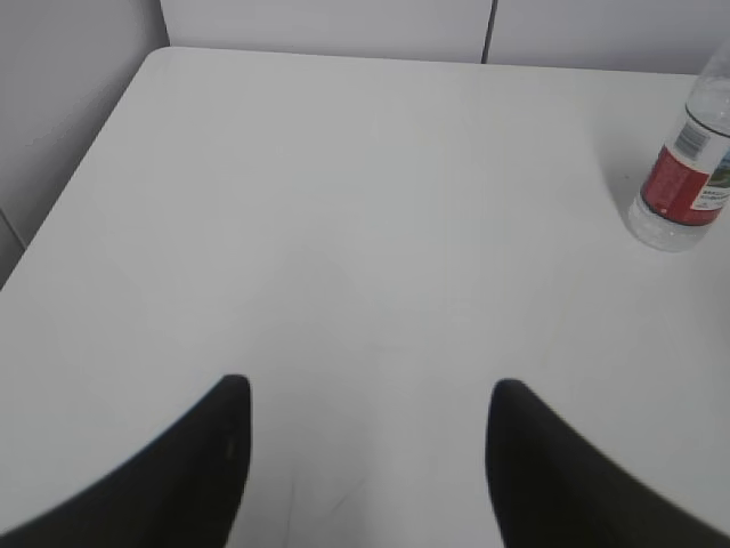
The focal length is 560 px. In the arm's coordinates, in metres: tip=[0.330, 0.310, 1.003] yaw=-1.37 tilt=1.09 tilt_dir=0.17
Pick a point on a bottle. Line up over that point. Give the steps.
Bottle: at (682, 196)
Where the gripper would land: below the image
Gap right in the image ≈ 0.219 m
Gap up in the image ≈ 0.235 m
Image right, in the arm's axes = (cos(yaw), sin(yaw)) = (cos(-1.37), sin(-1.37)) = (0.199, -0.980)
Image up, in the arm's axes = (-sin(yaw), cos(yaw)) = (0.980, 0.199)
Move = gap right × image right + gap up × image up = 0.219 × (0.199, -0.980) + 0.235 × (0.980, 0.199) = (0.274, -0.168) m
New position = tip + move = (0.330, 0.310) + (0.274, -0.168) = (0.604, 0.142) m
Distance to move = √(0.274² + (-0.168)²) = 0.321 m
Already lined up (within 0.02 m)? 0.321 ≥ 0.02, so no
